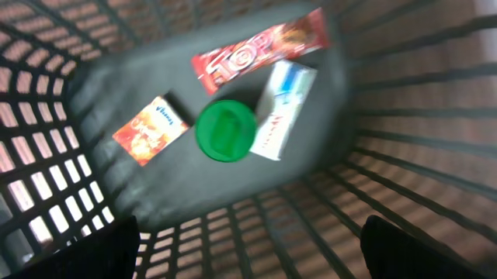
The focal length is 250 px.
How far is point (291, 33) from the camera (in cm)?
32.4
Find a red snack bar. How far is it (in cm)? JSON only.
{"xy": [289, 39], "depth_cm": 32.4}
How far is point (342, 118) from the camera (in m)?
0.363
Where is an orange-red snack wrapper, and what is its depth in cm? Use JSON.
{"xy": [156, 127], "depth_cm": 29.6}
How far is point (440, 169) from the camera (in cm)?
23.9
